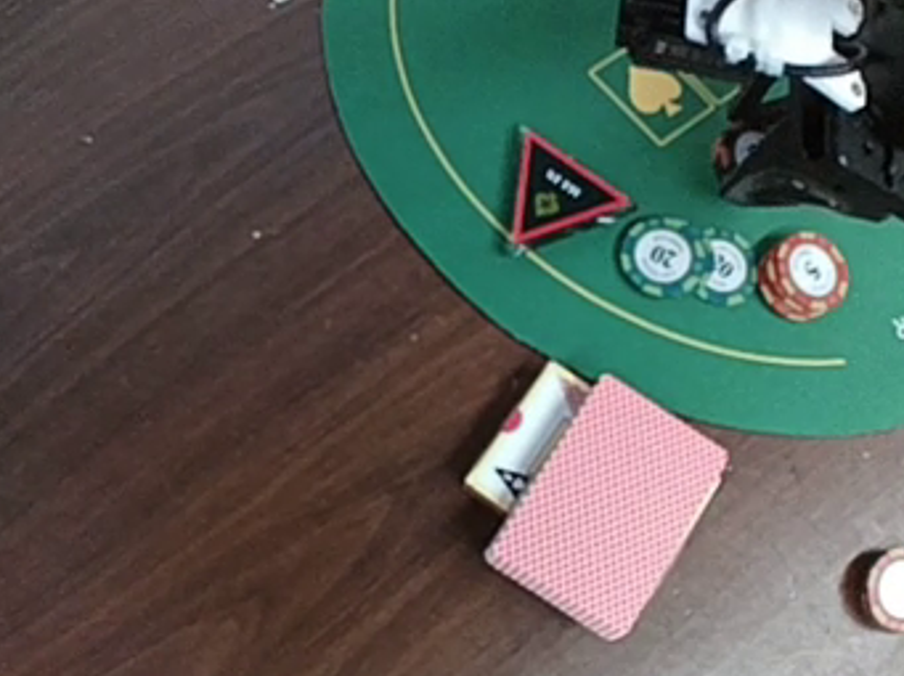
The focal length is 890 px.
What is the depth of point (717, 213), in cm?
43.3
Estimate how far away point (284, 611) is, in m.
0.364
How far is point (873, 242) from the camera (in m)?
0.443
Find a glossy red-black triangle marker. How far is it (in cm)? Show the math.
Position in the image: (565, 197)
Edge pixels: (517, 188), (630, 201)
Size in pixels = sqrt((630 - 517)^2 + (201 - 188)^2) = 114 px
Actual size ≈ 5.4 cm
Distance from the camera = focal length * actual size / size in pixels = 890 * 5.4 / 114 = 42.2 cm
